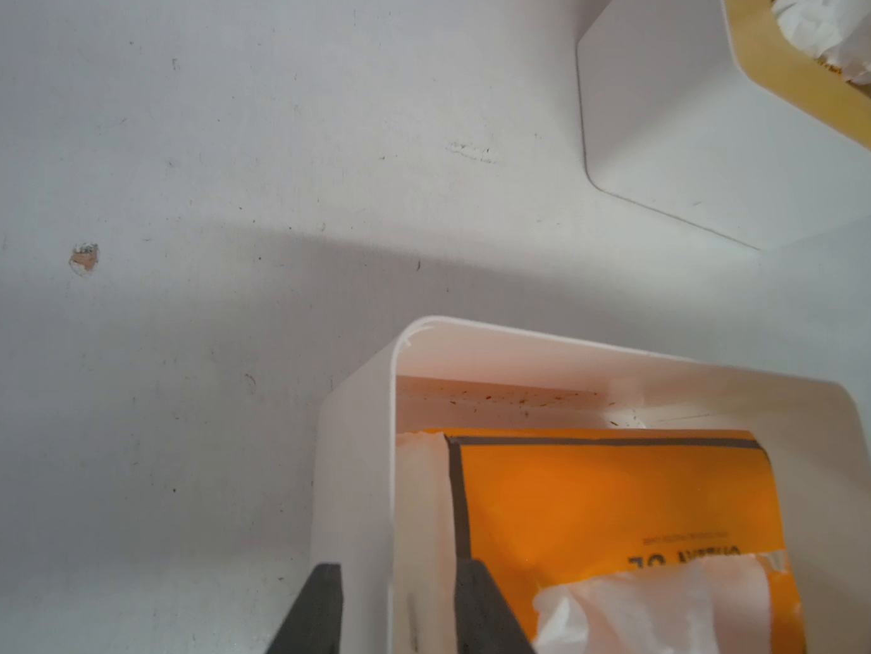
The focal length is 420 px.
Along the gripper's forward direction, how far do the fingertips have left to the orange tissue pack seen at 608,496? 3.7 centimetres
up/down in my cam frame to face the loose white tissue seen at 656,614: down
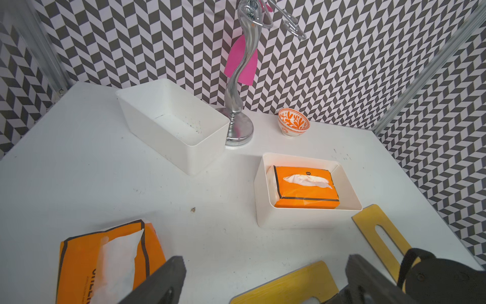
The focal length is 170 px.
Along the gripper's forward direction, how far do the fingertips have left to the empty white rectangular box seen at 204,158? 30.4 centimetres
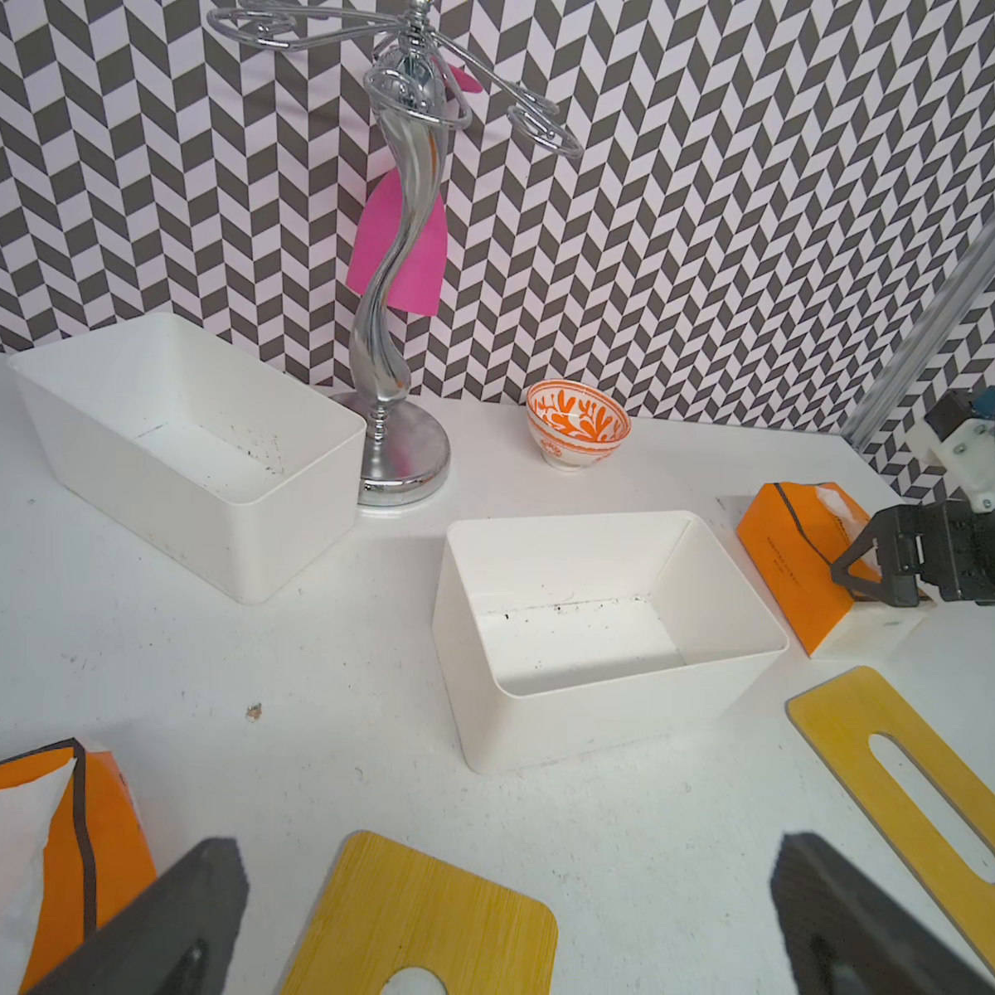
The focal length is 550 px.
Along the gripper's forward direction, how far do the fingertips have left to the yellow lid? 11.5 centimetres
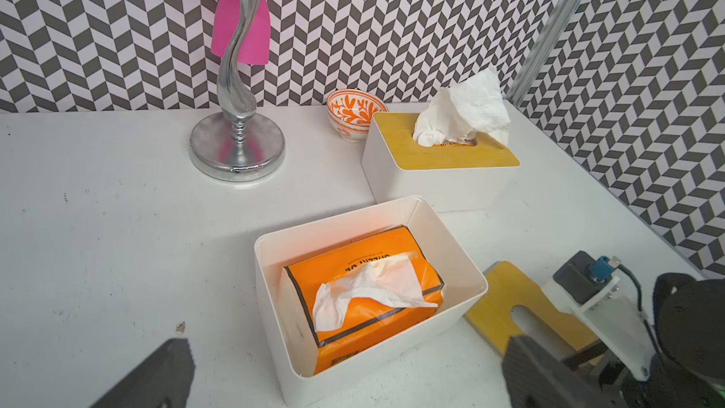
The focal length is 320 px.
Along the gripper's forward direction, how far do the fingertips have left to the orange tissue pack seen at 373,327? 14.6 centimetres
